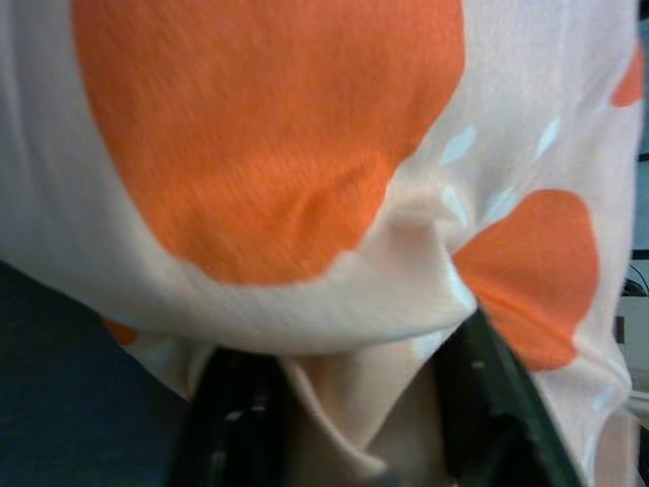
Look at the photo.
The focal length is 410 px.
estimated depth of the pillow at x=355, y=304: 0.060 meters.
straight-line distance the pillow at x=355, y=304 to the spot at pixel x=359, y=406: 0.018 meters.
estimated depth of the spot at pixel x=334, y=84: 0.062 meters.
the spot at pixel x=417, y=101 camera distance: 0.070 meters.
